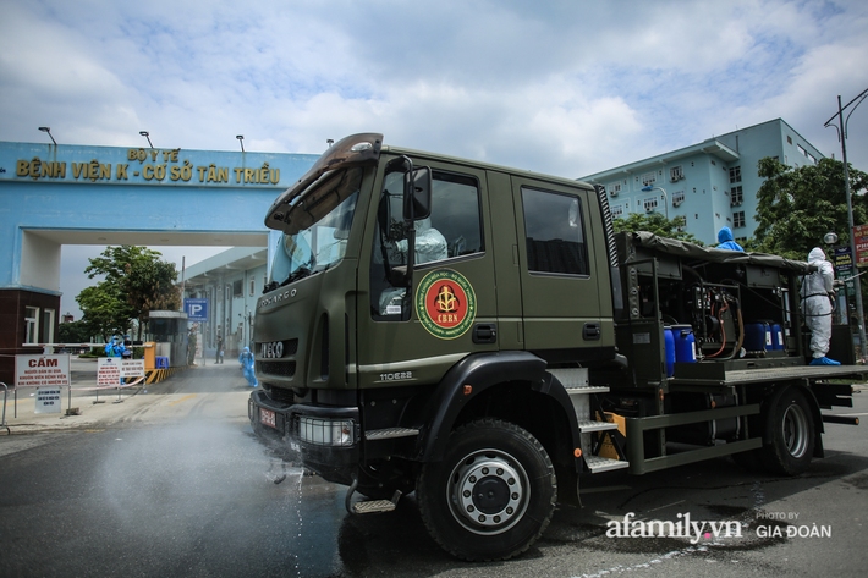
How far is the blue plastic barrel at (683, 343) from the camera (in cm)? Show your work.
Edge pixels: (682, 324), (686, 362)
True span ≈ 37.2 cm
Apparent span = √((686 − 682)² + (362 − 324)²) = 38 px
Focal length ≈ 540 px
Distance from the camera = focal length × true span / apparent span = 540 × 37.2 / 38 = 528.6 cm
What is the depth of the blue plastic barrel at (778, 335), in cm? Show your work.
Edge pixels: (775, 323), (778, 350)
True span ≈ 33.6 cm
Apparent span = √((778 − 775)² + (350 − 323)²) = 27 px
Distance from the camera = focal length × true span / apparent span = 540 × 33.6 / 27 = 672.0 cm
